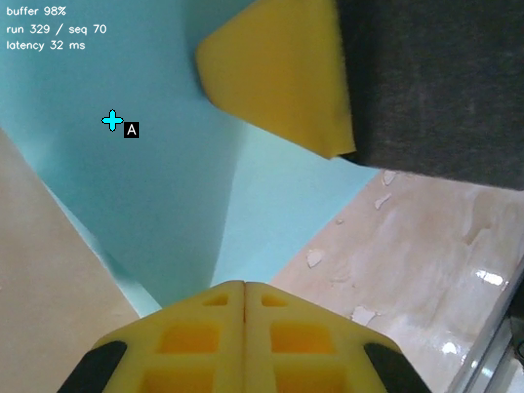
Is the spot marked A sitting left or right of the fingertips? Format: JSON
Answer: {"value": "left"}
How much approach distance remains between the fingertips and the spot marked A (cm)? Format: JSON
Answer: {"value_cm": 0.8}
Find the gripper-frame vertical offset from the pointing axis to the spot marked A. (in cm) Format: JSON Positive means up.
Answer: {"up_cm": 4.4}
